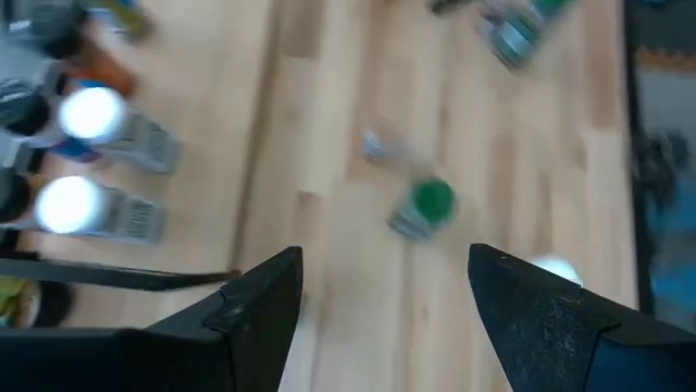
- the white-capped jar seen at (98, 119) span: 11.0 cm
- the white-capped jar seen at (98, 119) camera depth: 27.8 cm
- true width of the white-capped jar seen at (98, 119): 4.6 cm
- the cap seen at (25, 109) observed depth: 27.8 cm
